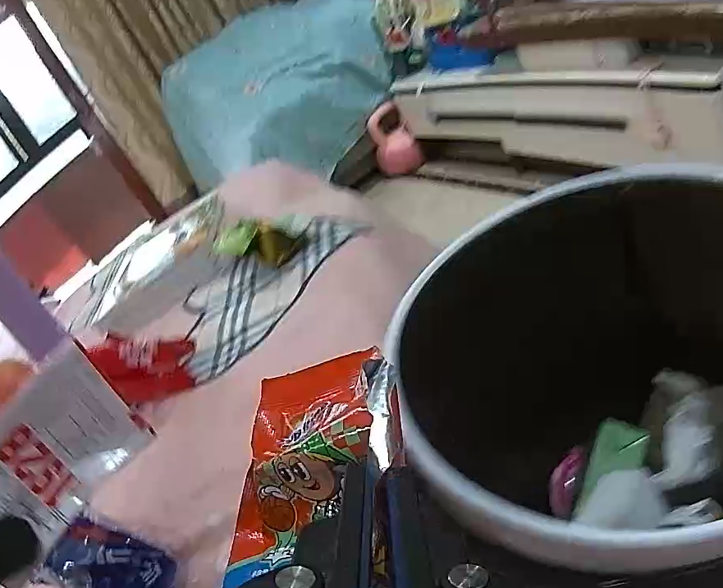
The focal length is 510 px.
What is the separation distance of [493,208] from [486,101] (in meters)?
0.31

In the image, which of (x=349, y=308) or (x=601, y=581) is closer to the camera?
(x=601, y=581)

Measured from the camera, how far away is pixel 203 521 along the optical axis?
227mm

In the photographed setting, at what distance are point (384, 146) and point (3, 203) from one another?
327.4cm

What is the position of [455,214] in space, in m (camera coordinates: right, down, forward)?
(0.267, -0.229, 1.419)

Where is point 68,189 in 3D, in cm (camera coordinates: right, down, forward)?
(-228.4, -87.3, 343.9)

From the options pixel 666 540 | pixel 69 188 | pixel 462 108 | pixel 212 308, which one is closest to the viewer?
pixel 666 540

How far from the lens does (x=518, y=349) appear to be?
0.26 meters

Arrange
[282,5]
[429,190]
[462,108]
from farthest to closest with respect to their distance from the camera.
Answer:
1. [282,5]
2. [429,190]
3. [462,108]

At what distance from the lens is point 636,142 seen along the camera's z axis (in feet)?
3.15

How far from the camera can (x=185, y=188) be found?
246.4cm

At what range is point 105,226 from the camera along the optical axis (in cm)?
364.3

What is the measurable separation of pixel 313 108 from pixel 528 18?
82.7 centimetres

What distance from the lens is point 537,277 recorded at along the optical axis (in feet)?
0.85

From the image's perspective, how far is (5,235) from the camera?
3266 mm

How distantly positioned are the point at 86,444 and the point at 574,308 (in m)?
0.25

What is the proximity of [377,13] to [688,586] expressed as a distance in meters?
1.82

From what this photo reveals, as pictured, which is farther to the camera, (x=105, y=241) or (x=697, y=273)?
(x=105, y=241)

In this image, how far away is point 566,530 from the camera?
0.346 feet

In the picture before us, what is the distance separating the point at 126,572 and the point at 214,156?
6.832 feet

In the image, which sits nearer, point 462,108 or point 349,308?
point 349,308

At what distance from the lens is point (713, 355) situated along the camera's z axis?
237 millimetres

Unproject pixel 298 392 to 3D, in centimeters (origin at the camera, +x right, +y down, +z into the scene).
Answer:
(-2.0, 3.0, 15.4)
